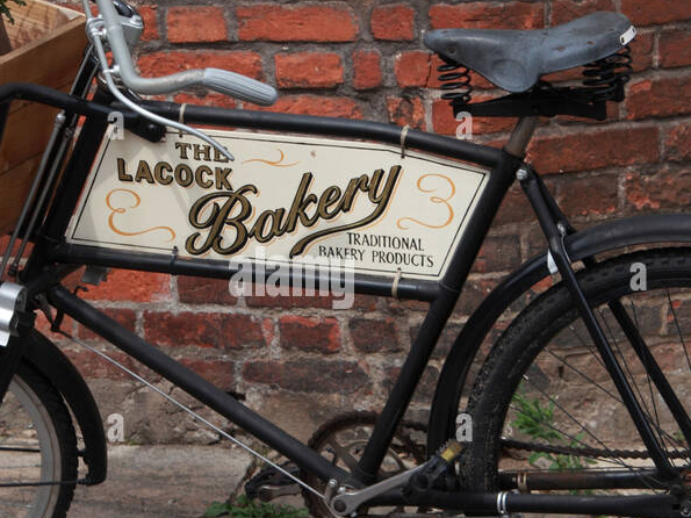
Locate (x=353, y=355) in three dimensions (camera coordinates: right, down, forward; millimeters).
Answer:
(21, 247, 4399)

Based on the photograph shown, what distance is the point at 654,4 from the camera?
14.0 ft

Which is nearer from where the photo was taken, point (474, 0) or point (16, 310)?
point (16, 310)

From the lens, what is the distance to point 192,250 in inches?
130

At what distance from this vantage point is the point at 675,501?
3169 mm

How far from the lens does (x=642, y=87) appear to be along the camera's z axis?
428cm

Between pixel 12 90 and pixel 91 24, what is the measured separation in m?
0.19

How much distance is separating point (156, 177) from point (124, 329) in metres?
0.32

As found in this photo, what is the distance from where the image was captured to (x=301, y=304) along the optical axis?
4400 millimetres

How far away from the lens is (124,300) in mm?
4484

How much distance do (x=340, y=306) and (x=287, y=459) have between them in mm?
876

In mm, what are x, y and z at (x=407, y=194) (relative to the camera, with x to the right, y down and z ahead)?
(113, -119, 3206)

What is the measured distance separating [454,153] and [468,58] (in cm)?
18

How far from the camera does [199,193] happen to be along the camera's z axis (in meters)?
3.27

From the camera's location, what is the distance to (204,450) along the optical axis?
14.9ft

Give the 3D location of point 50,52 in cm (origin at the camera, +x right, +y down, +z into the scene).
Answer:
(-58, -40, 337)

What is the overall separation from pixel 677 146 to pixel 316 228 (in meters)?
1.42

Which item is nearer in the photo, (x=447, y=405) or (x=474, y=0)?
(x=447, y=405)

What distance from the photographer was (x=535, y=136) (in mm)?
4224

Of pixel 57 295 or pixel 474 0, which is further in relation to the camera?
pixel 474 0

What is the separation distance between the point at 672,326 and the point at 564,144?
0.53 meters
